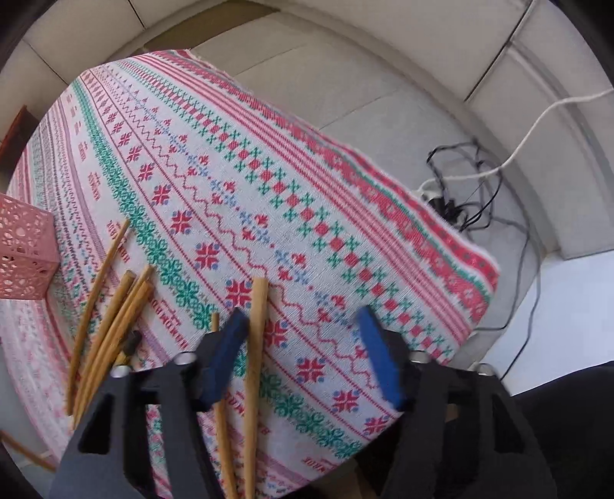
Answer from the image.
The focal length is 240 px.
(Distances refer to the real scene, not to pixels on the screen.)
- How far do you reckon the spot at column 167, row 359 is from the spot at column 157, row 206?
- roughly 9.9 cm
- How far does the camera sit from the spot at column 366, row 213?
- roughly 12.6 cm
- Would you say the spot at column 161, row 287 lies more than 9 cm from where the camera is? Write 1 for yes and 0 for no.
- 1
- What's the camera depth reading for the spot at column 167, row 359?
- roughly 12.0 cm
